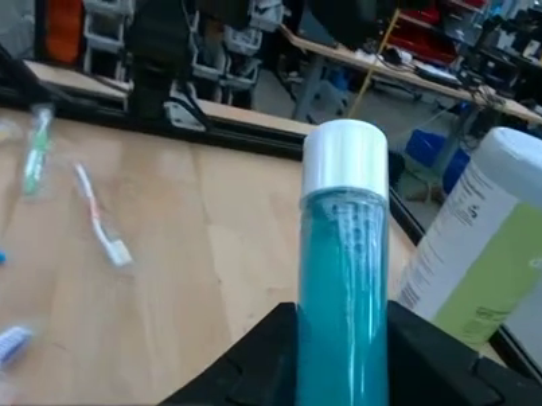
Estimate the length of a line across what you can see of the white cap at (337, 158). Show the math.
Actual span ≈ 2.1 cm
Edges: (304, 157), (386, 160)
Span in pixels = √((386 − 304)² + (160 − 157)²) = 82 px
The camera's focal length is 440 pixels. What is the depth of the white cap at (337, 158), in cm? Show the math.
Distance from the camera = focal length × actual span ÷ span in pixels = 440 × 2.1 ÷ 82 = 11.3 cm
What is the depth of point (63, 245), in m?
0.395
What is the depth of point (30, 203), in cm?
42.5
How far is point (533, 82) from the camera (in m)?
4.324
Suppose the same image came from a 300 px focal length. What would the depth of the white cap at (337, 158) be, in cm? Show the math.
Distance from the camera = focal length × actual span ÷ span in pixels = 300 × 2.1 ÷ 82 = 7.7 cm
